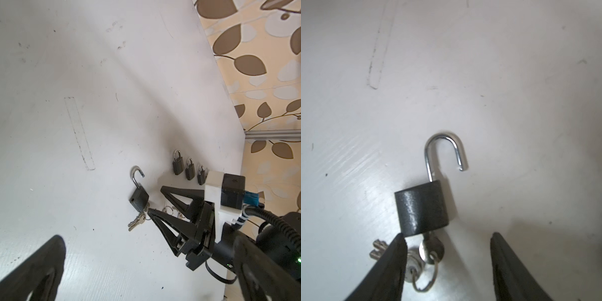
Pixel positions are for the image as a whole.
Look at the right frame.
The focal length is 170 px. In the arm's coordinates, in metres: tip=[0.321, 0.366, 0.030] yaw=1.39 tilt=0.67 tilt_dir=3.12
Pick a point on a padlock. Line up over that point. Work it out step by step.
Padlock: at (422, 208)
Spot straight below the gripper: (450, 231)
Gap right in the picture: about -0.018 m
Gap up in the picture: about 0.015 m
Picture right, in the arm's axes = (cos(yaw), sin(yaw)) = (cos(1.39), sin(1.39)) = (0.180, 0.984)
Picture up, in the arm's axes = (-sin(yaw), cos(yaw)) = (-0.984, 0.180)
Move = gap right * picture right + gap up * picture up = -0.018 * (0.180, 0.984) + 0.015 * (-0.984, 0.180) = (-0.018, -0.015) m
New position = tip + move = (0.321, 0.366) + (-0.018, -0.015) = (0.303, 0.351) m
Distance to move = sqrt((-0.018)^2 + (-0.015)^2) = 0.023 m
Lined up already (within 0.02 m)? 0.023 >= 0.02, so no
